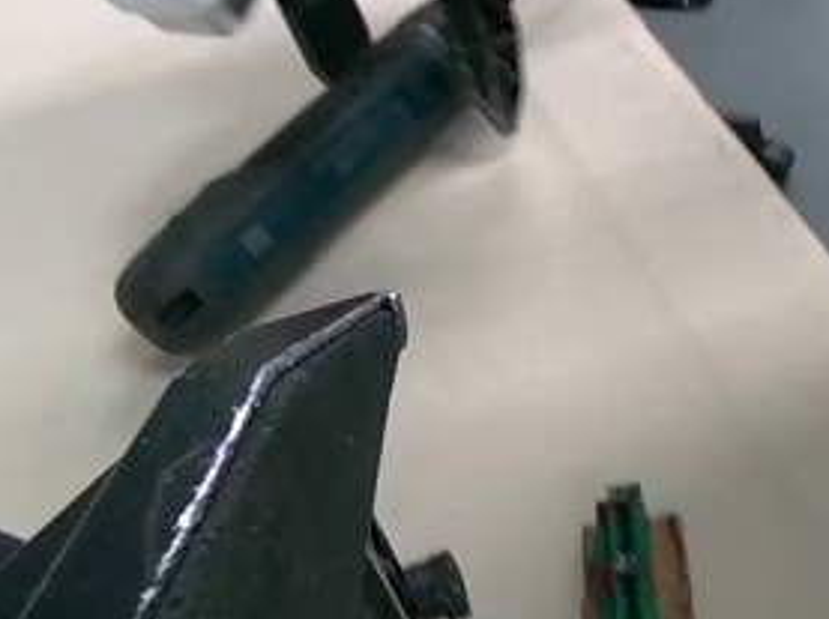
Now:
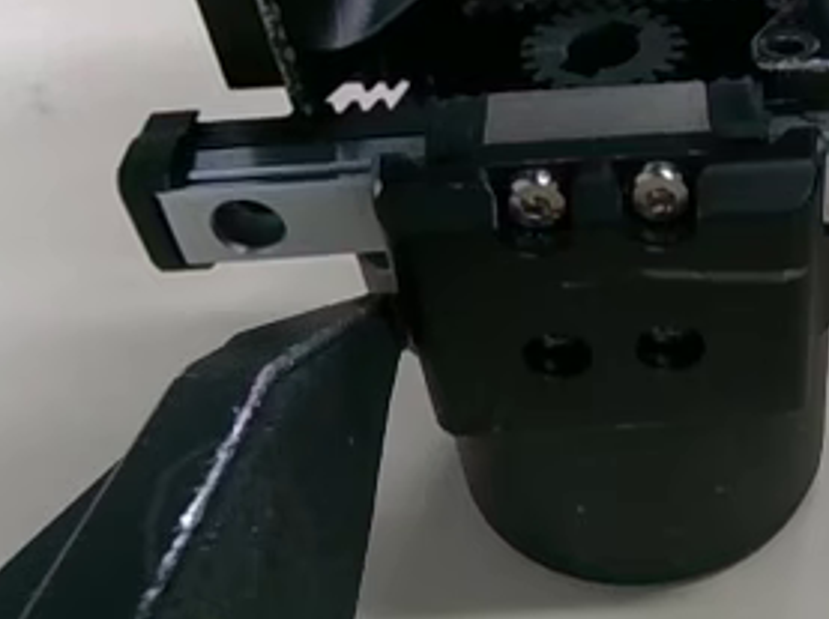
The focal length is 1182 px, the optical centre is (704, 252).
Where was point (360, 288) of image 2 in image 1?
out of view
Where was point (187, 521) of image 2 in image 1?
on the gripper
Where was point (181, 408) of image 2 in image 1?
on the gripper
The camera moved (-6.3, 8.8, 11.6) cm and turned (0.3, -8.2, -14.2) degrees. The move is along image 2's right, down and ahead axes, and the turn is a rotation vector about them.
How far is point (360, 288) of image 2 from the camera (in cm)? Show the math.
Same point in image 1: out of view, so can't triangulate
Depth by eye: about 17.2 cm
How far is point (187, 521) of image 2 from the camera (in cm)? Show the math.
Same point in image 1: it moves with the camera, so can't triangulate
Depth by eye: about 6.4 cm
